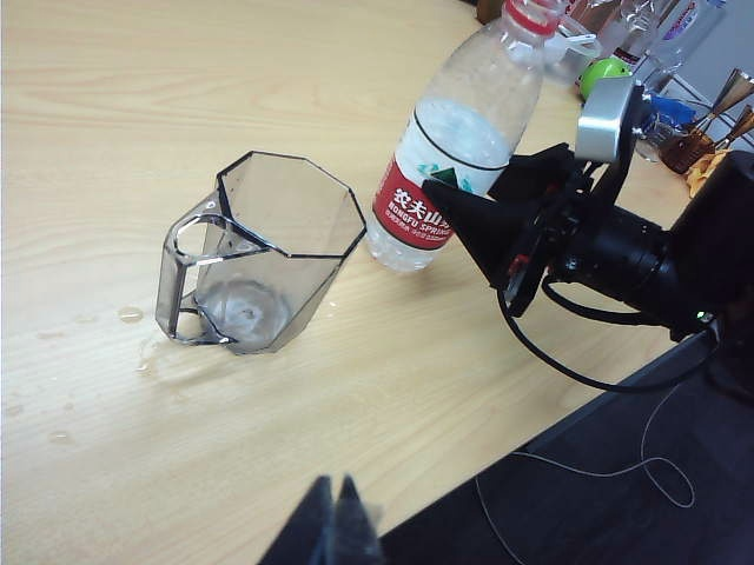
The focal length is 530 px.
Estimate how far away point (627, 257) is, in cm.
33.7
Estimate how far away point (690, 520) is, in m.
1.494
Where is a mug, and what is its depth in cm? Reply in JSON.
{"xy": [265, 253], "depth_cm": 25.5}
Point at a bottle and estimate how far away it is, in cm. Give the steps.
Position in the image: (454, 141)
Endpoints: (415, 104), (512, 152)
Apparent span = sqrt((512 - 415)**2 + (152 - 104)**2) = 108 px
Physical span ~ 7.3 cm
Depth = focal length * physical span / apparent span = 530 * 7.3 / 108 = 35.8 cm
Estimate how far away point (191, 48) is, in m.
0.533
